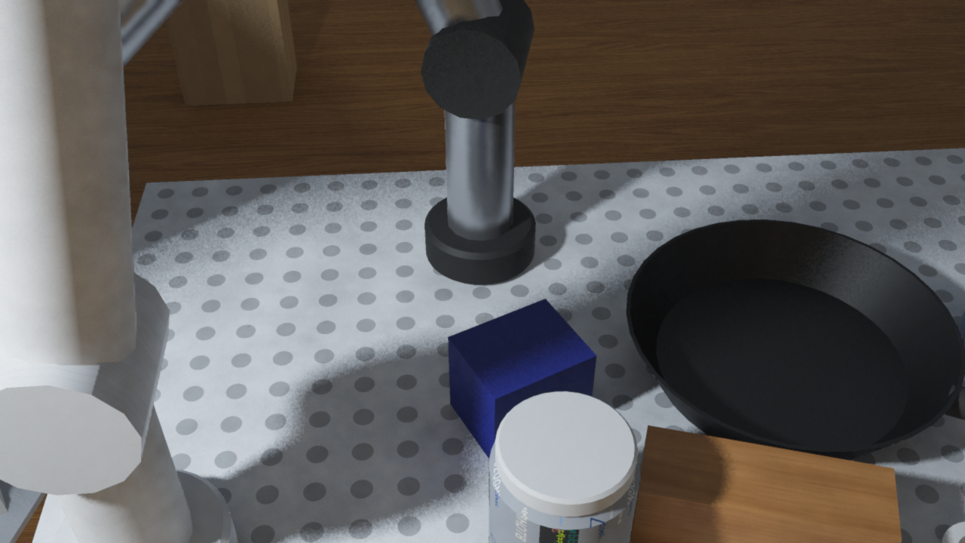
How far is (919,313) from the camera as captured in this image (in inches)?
29.01

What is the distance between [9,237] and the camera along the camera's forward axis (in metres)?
0.396

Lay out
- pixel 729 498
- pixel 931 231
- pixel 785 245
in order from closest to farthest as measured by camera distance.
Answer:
pixel 729 498, pixel 785 245, pixel 931 231

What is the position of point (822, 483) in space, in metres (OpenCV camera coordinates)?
(0.207, 0.129, 0.591)

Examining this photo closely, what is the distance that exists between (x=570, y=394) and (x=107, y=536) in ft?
0.884

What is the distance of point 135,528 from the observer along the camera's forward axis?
0.535 meters

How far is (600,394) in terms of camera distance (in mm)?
716

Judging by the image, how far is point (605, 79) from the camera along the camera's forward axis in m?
2.555

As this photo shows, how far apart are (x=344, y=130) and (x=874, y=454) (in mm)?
1867

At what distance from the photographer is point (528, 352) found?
0.653 metres

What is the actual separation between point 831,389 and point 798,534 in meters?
0.168

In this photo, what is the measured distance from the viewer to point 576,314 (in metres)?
0.780

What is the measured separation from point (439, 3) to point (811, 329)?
1.248ft

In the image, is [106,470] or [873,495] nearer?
[106,470]

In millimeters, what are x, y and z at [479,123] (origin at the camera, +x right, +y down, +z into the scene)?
(-3, -110, 721)

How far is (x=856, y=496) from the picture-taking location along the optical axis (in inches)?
22.97

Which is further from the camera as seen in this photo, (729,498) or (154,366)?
(729,498)
